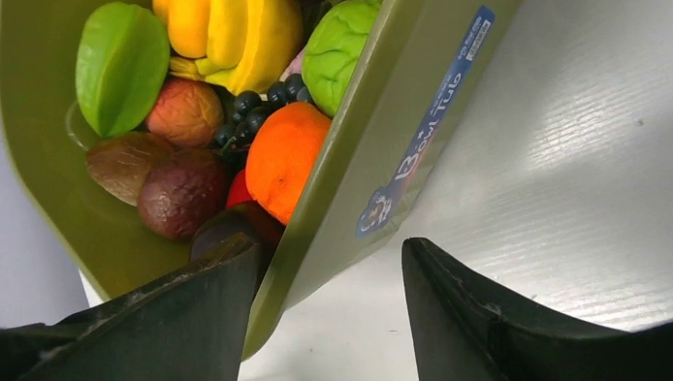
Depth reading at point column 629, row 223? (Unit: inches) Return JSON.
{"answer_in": 8.8}
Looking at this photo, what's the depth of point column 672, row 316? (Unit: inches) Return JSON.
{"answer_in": 8.6}
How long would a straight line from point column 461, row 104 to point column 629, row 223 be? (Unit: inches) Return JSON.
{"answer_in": 4.4}
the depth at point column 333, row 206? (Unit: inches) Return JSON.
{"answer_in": 5.7}
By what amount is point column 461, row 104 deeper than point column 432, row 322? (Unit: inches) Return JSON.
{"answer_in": 4.7}
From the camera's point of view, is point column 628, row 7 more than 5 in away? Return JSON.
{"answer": true}
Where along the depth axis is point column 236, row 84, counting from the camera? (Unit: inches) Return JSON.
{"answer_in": 11.6}
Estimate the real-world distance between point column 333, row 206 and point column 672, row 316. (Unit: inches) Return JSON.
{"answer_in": 7.9}
